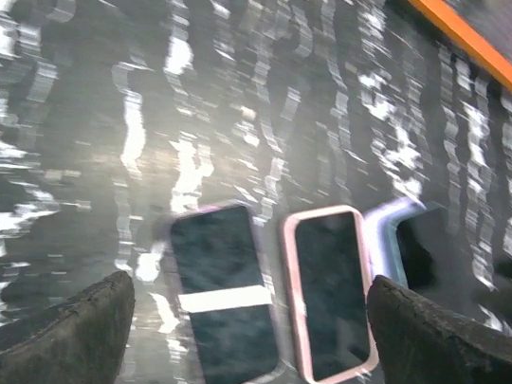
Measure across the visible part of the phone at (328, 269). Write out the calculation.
True span ≈ 15.7 cm
Edge pixels: (321, 208), (341, 382)
Span in the image = √((341 - 321)² + (382 - 208)²) = 175 px
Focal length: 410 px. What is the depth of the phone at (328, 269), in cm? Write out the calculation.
Depth = focal length × true span / span in the image = 410 × 15.7 / 175 = 36.8 cm
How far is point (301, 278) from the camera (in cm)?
34.7
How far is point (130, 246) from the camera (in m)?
0.303
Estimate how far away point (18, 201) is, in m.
0.274
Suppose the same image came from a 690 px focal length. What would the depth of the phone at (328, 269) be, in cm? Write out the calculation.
Depth = focal length × true span / span in the image = 690 × 15.7 / 175 = 61.9 cm
